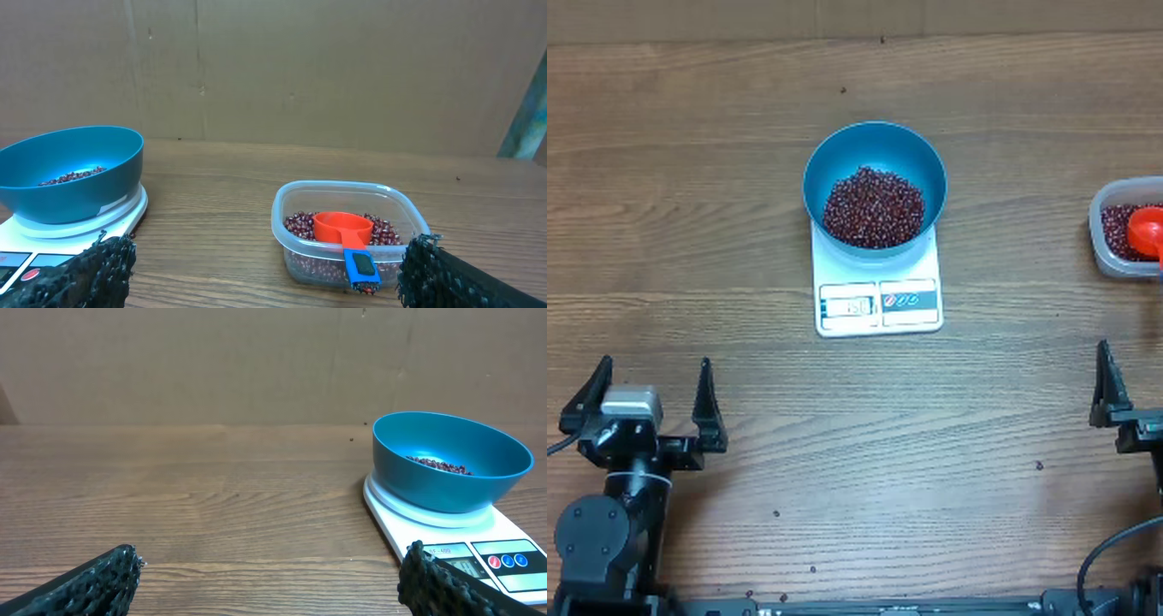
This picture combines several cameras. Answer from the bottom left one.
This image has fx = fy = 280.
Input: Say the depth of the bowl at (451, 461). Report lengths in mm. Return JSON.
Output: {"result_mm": 390}
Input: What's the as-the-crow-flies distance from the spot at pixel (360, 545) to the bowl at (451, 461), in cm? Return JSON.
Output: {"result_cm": 19.5}
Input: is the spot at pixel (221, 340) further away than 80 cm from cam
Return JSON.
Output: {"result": false}
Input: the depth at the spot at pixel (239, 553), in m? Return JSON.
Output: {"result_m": 0.304}
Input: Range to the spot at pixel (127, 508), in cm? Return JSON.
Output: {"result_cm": 36.4}
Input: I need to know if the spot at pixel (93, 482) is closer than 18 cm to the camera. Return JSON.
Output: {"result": false}
